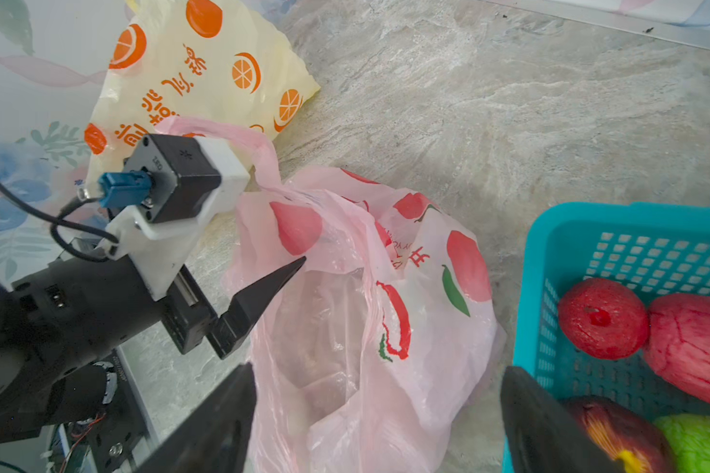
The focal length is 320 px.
> In a left-to-right scan of the image, is the red apple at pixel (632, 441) met after or before the midpoint?
after
> If the gripper swept sideways toward the red apple, which of its sides, left or right, would the gripper reach last, as seen from the camera?
right
